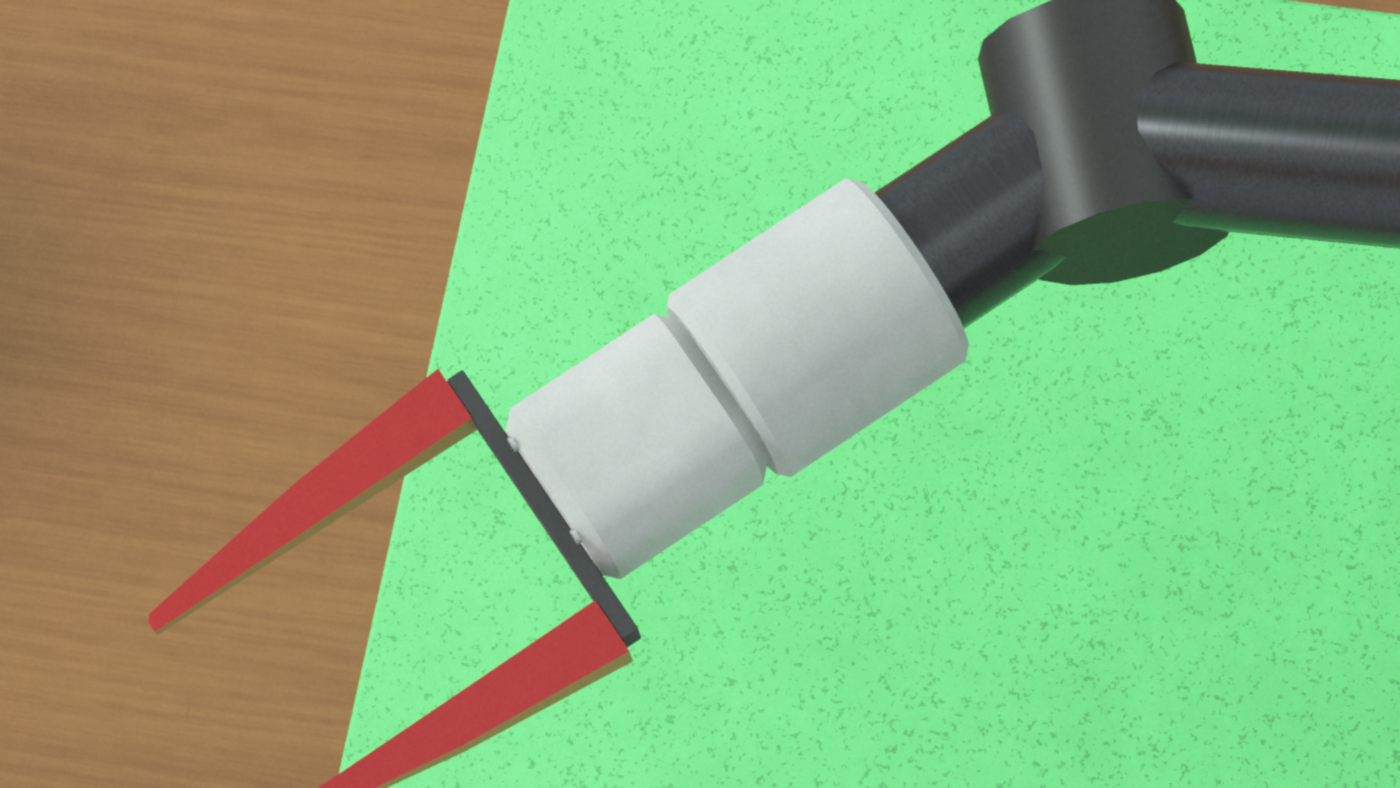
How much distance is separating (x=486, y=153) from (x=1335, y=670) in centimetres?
36.4

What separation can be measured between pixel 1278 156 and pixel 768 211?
397 mm

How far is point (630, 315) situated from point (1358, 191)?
1.430 ft

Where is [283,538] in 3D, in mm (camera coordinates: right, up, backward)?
(-124, -43, -1630)

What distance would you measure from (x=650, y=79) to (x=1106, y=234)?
1.282 ft

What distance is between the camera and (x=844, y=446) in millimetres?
1931

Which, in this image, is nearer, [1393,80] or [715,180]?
[1393,80]

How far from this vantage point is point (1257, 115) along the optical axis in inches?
62.93

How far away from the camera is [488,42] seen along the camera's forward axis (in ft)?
9.817

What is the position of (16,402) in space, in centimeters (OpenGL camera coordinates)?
(-37.1, -0.5, -297.1)

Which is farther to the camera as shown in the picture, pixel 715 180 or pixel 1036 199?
pixel 715 180

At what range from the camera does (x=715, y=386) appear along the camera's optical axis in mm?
1613

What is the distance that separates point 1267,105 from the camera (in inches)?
62.92

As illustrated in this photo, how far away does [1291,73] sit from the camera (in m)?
1.611

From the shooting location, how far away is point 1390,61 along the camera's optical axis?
194.2 centimetres

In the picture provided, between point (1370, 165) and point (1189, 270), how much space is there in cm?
35.4

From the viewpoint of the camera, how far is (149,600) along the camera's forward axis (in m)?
2.924

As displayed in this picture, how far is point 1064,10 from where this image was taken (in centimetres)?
162.9

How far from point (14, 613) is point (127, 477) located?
9.5 cm

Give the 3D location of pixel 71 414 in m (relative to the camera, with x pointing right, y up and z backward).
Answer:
(-0.340, -0.011, -2.964)

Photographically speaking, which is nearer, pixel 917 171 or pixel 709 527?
pixel 917 171
